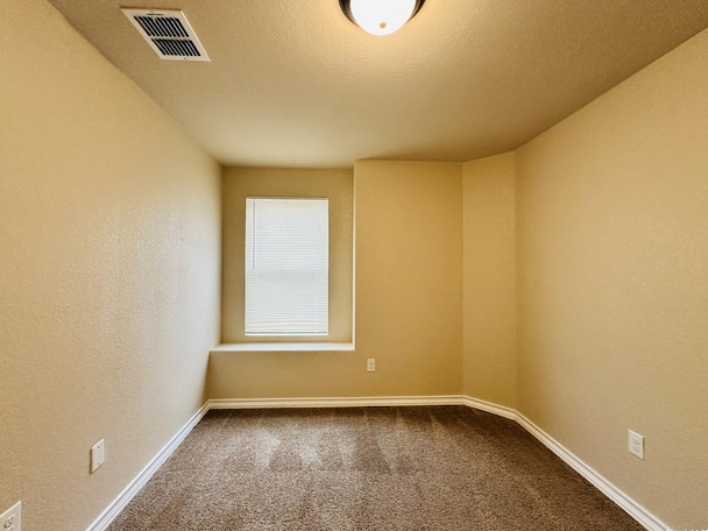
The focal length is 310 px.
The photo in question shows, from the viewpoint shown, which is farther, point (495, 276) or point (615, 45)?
point (495, 276)

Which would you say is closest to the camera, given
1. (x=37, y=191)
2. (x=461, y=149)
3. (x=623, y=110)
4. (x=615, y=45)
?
(x=37, y=191)

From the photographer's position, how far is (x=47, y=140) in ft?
4.01

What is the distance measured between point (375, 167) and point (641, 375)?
2.47 metres

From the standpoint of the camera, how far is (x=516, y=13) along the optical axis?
130 cm

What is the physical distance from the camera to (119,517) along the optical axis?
1.61 meters

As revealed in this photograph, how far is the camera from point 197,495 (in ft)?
5.85

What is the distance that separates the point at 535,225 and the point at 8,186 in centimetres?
306

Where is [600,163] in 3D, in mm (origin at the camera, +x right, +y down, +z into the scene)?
(1486, -615, 1921)

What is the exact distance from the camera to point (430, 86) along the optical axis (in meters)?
1.80

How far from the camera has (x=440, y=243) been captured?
3120mm

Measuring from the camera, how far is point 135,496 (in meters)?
1.76

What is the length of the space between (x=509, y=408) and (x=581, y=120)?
2345mm

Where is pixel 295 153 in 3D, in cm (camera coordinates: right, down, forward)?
(-55, -104, 288)

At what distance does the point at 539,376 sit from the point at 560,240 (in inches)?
42.2

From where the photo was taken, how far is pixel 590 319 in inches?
78.1

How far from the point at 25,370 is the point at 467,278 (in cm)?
306

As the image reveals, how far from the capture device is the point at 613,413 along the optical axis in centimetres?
181

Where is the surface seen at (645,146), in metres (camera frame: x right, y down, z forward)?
(1.50, -0.61, 1.64)

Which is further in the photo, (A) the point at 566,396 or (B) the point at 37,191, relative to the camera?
(A) the point at 566,396

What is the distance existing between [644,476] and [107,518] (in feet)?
9.00

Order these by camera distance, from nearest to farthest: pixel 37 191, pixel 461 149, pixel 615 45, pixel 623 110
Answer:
pixel 37 191
pixel 615 45
pixel 623 110
pixel 461 149

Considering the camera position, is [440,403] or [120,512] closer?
[120,512]
